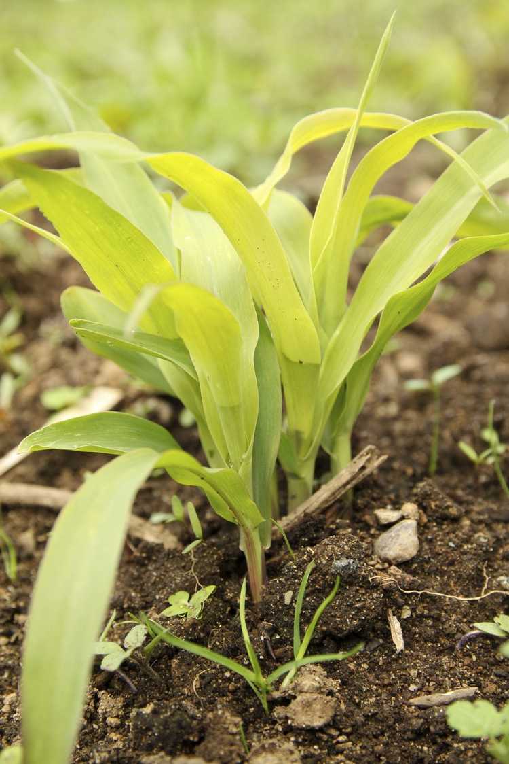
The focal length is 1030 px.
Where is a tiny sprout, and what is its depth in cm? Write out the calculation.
Pixel: (254, 671)
Edge pixels: (144, 650), (362, 643)
Size in pixels = √((362 - 144)² + (650 - 643)²) = 218 px
True size ≈ 6.5 cm
Depth = focal length × true size / size in pixels = 1030 × 6.5 / 218 = 30.7 cm
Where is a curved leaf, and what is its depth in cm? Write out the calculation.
Pixel: (100, 436)
Edge pixels: (22, 440), (169, 432)
Size in pixels = √((169 - 22)² + (440 - 432)²) = 147 px
True size ≈ 4.7 cm
Depth = focal length × true size / size in pixels = 1030 × 4.7 / 147 = 32.9 cm
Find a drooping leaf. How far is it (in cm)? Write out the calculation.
Pixel: (112, 173)
Edge pixels: (18, 51), (176, 268)
Size in pixels = √((176 - 18)² + (268 - 51)²) = 268 px
True size ≈ 9.3 cm
Depth = focal length × true size / size in pixels = 1030 × 9.3 / 268 = 35.7 cm
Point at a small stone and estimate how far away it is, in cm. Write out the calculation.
Pixel: (309, 710)
Edge pixels: (276, 714), (335, 707)
Size in pixels = √((335 - 276)² + (714 - 707)²) = 59 px
True size ≈ 1.8 cm
Depth = focal length × true size / size in pixels = 1030 × 1.8 / 59 = 31.4 cm
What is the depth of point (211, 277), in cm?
33.5
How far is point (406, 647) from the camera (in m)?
0.34
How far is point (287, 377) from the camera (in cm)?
35.0
